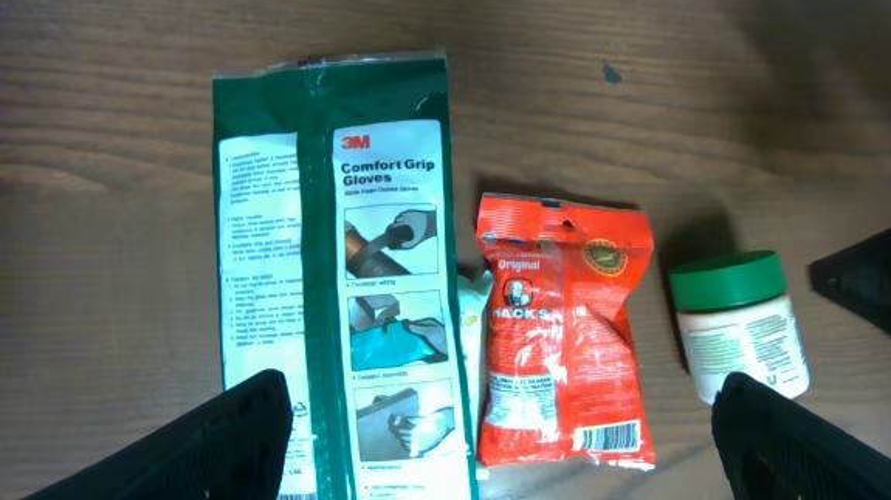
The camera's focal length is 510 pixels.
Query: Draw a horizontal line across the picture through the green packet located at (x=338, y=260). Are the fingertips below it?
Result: Yes.
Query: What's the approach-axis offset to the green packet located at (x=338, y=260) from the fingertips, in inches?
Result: Still 6.4 in.
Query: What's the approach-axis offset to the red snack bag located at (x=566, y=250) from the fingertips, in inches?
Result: Still 7.7 in.
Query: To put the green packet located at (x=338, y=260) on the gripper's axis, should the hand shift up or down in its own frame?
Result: To aim directly at the green packet located at (x=338, y=260), the end effector must shift, in its own frame, down.
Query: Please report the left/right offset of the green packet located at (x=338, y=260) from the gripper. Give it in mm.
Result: It's 86 mm to the left.
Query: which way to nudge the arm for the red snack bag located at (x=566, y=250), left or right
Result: Should be right.
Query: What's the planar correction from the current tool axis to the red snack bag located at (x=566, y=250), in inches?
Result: Move the gripper 1.6 in to the right and 3.0 in down.
